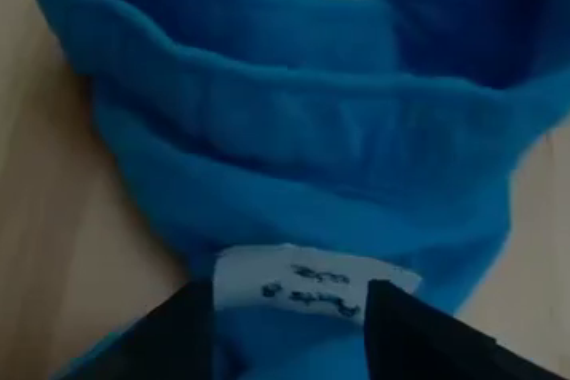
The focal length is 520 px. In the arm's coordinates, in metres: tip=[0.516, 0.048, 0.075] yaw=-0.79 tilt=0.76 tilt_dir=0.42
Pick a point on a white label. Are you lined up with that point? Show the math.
White label: at (313, 283)
Going straight down, the gripper lands at: (237, 333)
Offset right in the image: about 0.018 m
Offset up in the image: about 0.014 m
Image right, in the arm's axes = (cos(yaw), sin(yaw)) = (cos(-0.79), sin(-0.79)) = (0.704, -0.710)
Image up, in the arm's axes = (-sin(yaw), cos(yaw)) = (0.710, 0.704)
Move = offset right * image right + offset up * image up = 0.018 * (0.704, -0.710) + 0.014 * (0.710, 0.704) = (0.023, -0.003) m
Goal = tip + move = (0.516, 0.048) + (0.023, -0.003) = (0.539, 0.045) m
Distance to move = sqrt(0.023^2 + (-0.003)^2) = 0.023 m
Lined up (within 0.02 m)? 0.023 >= 0.02, so no
